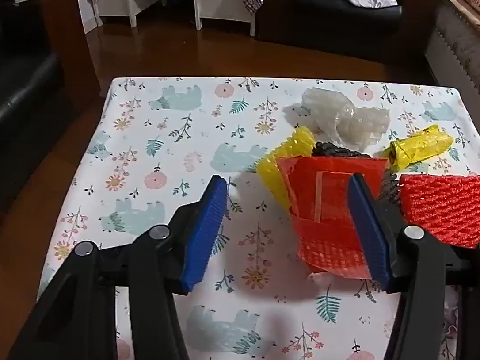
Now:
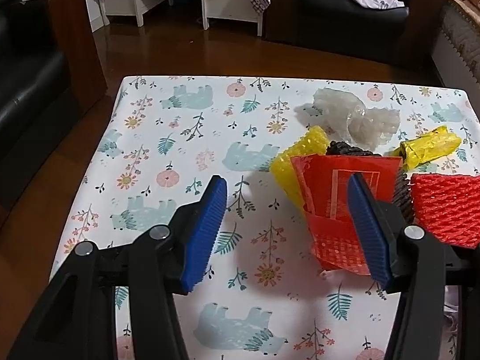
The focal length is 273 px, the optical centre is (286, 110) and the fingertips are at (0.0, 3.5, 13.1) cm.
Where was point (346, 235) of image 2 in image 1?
[330, 238]
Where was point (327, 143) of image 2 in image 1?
[313, 144]
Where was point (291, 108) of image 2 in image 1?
[279, 108]
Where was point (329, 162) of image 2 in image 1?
[314, 164]
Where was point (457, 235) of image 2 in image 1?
[448, 236]
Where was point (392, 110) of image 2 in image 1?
[382, 110]
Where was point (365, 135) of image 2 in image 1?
[354, 135]
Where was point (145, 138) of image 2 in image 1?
[134, 140]
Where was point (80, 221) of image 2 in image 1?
[70, 224]
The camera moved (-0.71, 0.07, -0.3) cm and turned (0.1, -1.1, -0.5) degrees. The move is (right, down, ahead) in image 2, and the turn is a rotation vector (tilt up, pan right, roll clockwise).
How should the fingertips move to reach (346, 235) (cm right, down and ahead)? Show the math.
Same point in image 1: (330, 238)
Lens distortion: noticeable, but triangulation still works here
Corrected for the turn = (330, 238) rotated by (-0.1, 1.1, 0.5) degrees = (334, 239)
Shift in x = 334 - 346 = -12 px
Pixels from centre = 334 - 286 = 48 px
Depth = (focal length × move right - pixels from centre × move ahead) / shift = (273 × (-0.71) - 48 × (-0.3)) / (-12) = (-193.83 - (-14.4)) / (-12) = -179.43 / (-12) = 15.0 cm
Right of the camera ≈ 3.6 cm
Down from the camera ≈ 7.6 cm
Offset = (right, down, depth) - fingertips = (3.6, 7.6, 15.0) - (0.0, 3.5, 13.1) = (3.6, 4.1, 1.9) cm
Between the fingers? no
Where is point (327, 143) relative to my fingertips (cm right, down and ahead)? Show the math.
Same point in image 1: (313, 144)
Lens distortion: small
Corrected for the turn = (313, 144) rotated by (-0.1, 1.1, 0.5) degrees = (318, 145)
Shift in x = 318 - 327 = -9 px, too small to triangulate
Depth by eye ≈ 22.5 cm
Right of the camera = (x - centre x) × depth / focal length = (327 - 286) × 22.5 / 273 = 3.4 cm
Down from the camera = (y - centre y) × depth / focal length = (143 - 110) × 22.5 / 273 = 2.7 cm
Offset = (right, down, depth) - fingertips = (3.4, 2.7, 22.5) - (0.0, 3.5, 13.1) = (3.4, -0.8, 9.4) cm
Between the fingers? no
